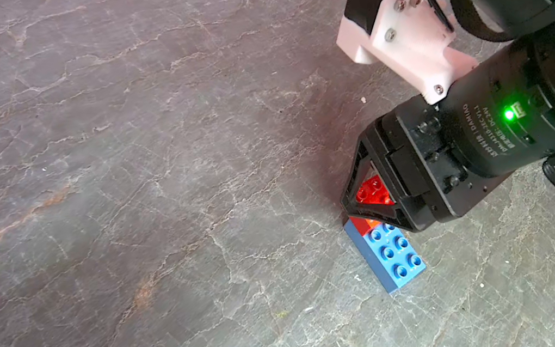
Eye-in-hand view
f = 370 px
how far away is point (260, 84) from the camera in this shot
Report lengths in inches.
=> 14.8
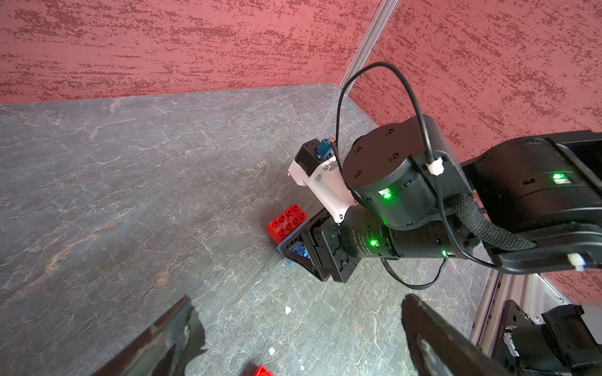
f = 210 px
how far away is point (145, 21) from the camera in this shot
Report lengths in inches.
=> 14.1
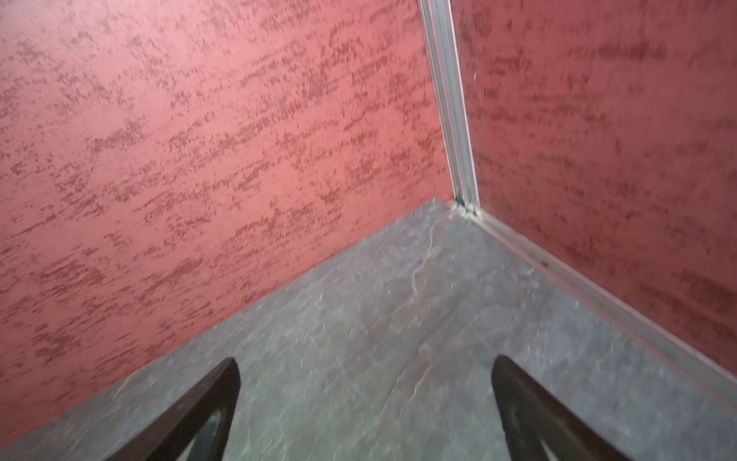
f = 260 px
how far away is point (166, 169) from the camera in this shot
Report lengths in inches.
=> 14.4
